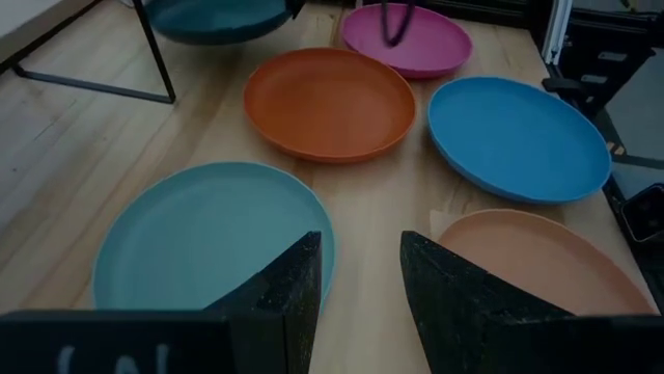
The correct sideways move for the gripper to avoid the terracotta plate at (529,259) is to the left.
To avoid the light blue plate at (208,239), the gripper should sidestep right.
